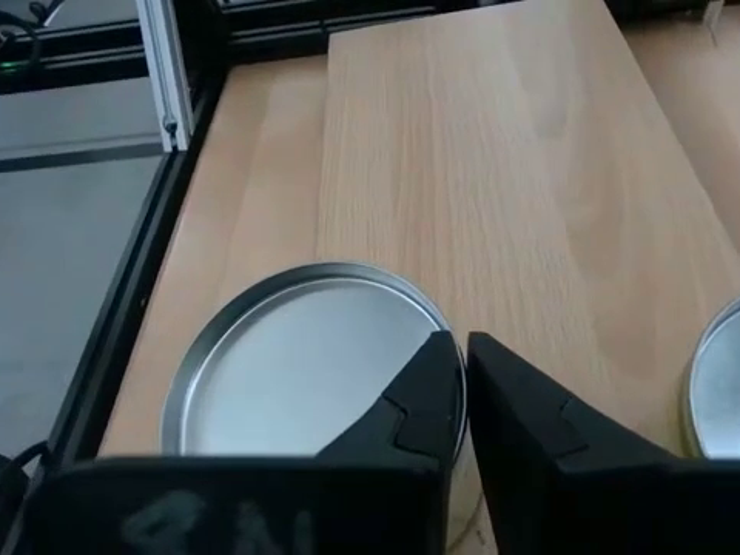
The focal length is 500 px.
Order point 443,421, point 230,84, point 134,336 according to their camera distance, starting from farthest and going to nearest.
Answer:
point 230,84
point 134,336
point 443,421

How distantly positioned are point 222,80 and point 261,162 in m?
0.123

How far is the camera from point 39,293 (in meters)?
1.574

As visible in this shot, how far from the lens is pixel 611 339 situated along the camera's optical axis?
198 mm

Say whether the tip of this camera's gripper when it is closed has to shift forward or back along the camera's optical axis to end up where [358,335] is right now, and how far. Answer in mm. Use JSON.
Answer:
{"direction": "forward", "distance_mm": 20}

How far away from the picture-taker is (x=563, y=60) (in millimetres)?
301

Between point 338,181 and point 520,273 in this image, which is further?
point 338,181

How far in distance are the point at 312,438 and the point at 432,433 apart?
64 mm

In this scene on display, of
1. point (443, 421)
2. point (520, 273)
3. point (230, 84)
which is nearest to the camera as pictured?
point (443, 421)

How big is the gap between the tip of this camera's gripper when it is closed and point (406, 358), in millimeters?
19

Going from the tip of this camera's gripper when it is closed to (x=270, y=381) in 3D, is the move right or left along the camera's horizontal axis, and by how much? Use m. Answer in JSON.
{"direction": "left", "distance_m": 0.046}

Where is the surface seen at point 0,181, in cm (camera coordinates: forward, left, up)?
(194.1, 134.0, 35.2)

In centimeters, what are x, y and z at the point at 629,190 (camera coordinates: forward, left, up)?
(23.6, -13.0, 4.4)

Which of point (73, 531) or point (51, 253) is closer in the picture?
point (73, 531)

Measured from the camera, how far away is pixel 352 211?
27.0cm

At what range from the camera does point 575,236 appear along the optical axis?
0.229m

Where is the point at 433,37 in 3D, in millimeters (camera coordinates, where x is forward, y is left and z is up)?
(342, -45, 167)

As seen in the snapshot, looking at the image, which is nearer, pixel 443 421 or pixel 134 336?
pixel 443 421

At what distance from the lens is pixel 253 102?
0.422 meters

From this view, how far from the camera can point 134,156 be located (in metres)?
1.859

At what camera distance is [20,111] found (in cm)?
218.6

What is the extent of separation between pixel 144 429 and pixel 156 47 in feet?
0.908

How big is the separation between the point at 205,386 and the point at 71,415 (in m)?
0.199

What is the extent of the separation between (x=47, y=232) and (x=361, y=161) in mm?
1779

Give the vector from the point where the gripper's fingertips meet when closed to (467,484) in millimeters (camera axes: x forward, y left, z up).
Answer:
(72, -15, -58)

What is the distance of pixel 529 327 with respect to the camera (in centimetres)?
20.9

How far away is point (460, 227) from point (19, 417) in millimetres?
1482
